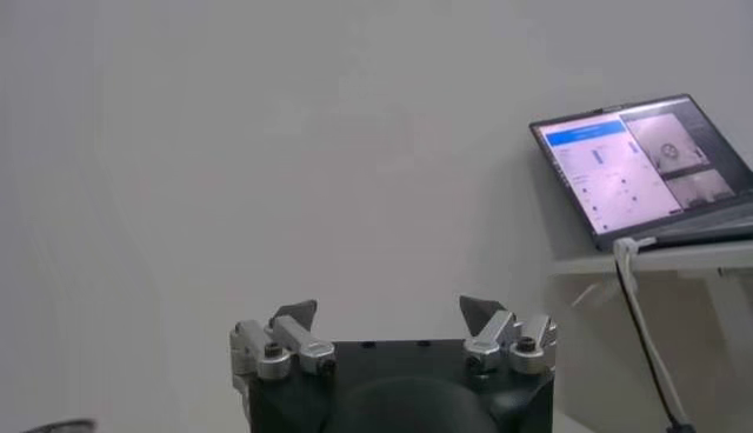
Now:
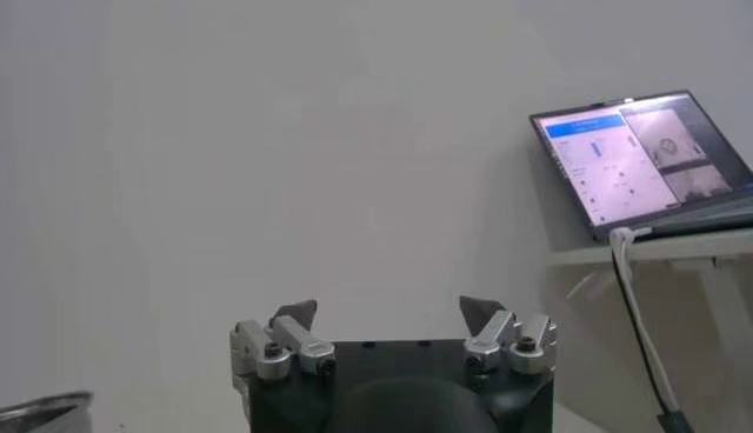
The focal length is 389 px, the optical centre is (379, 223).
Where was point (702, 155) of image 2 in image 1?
[705, 160]
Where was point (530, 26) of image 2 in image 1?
[528, 33]
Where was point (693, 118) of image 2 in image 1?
[694, 122]
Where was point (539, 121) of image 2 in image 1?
[539, 129]
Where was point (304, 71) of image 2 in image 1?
[302, 84]
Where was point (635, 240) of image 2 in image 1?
[639, 251]
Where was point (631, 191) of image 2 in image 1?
[633, 198]
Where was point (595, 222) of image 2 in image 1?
[598, 231]
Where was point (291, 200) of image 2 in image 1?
[292, 214]
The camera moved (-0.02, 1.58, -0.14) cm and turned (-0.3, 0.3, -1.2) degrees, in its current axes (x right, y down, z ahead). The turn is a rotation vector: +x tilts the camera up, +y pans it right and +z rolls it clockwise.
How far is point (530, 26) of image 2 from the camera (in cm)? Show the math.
In image 1: (528, 33)
Lens distortion: small
Corrected for the turn = (528, 33) rotated by (0.3, -0.3, 1.2) degrees = (530, 34)
Shift in y = 34 − 26 = 8 px, too small to triangulate
Depth by eye ≈ 71.3 cm
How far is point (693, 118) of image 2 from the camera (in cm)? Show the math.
In image 1: (694, 122)
Lens distortion: small
Corrected for the turn = (694, 122) rotated by (0.3, -0.3, 1.2) degrees = (693, 127)
Shift in y = 127 − 118 = 9 px, too small to triangulate
Depth by eye ≈ 68.1 cm
